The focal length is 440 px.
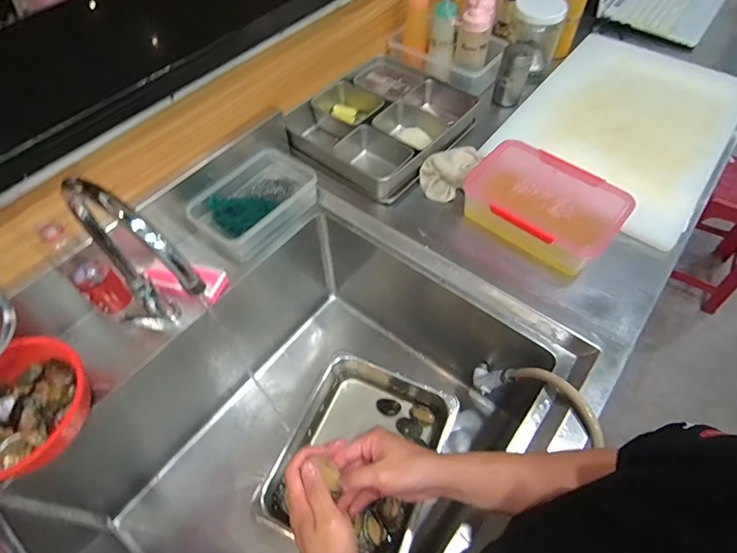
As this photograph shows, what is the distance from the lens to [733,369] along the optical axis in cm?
160.9

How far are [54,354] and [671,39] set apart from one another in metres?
1.561

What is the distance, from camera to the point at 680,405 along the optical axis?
159.0cm

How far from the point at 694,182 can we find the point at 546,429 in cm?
57.5

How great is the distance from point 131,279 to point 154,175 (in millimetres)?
196

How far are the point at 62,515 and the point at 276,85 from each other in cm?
82.7

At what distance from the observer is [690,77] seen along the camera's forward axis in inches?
40.27

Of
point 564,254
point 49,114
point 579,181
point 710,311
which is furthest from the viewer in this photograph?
point 710,311

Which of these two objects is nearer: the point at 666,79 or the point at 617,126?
the point at 617,126

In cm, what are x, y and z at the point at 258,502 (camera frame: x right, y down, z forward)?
(-19.6, 40.1, 76.9)

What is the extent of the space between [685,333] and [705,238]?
39.9 cm

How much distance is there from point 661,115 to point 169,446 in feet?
4.021

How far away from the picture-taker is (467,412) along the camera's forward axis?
91.5 cm

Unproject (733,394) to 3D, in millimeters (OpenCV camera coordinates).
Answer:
(1359, 441, 1609)

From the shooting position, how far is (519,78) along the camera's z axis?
3.218 feet

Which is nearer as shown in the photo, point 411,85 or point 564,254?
point 564,254

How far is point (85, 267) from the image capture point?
65.8cm

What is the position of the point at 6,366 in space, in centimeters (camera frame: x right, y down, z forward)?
(-53.1, 13.3, 64.2)

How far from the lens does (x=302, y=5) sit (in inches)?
48.56

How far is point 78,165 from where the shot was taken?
2.038 ft

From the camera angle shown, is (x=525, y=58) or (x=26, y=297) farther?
(x=525, y=58)

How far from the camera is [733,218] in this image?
138.9 cm

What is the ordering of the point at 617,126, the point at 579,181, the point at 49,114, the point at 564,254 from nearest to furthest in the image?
the point at 564,254 → the point at 579,181 → the point at 617,126 → the point at 49,114
